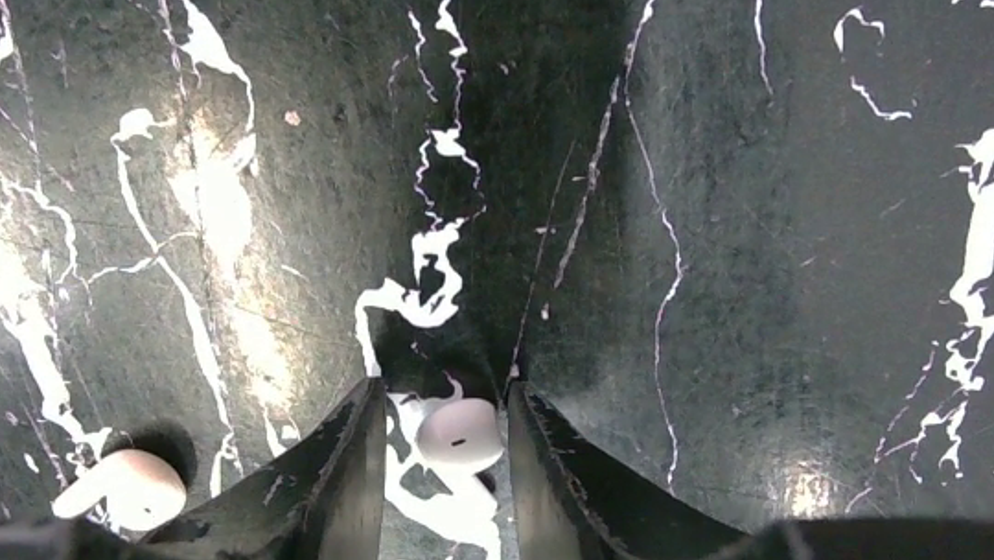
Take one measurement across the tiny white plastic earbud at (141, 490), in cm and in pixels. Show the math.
Physical size ~ 2.5 cm
Edge pixels: (78, 480), (185, 498)
Apparent size = sqrt((185 - 78)**2 + (498 - 480)**2) = 109 px
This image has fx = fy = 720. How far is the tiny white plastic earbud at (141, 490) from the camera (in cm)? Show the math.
Depth = focal length * physical size / apparent size = 720 * 2.5 / 109 = 16.5 cm
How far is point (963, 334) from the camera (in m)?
0.145
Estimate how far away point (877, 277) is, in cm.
14.1
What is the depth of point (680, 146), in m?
0.130
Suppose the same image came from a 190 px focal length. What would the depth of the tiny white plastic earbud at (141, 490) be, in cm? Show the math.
Depth = focal length * physical size / apparent size = 190 * 2.5 / 109 = 4.4 cm
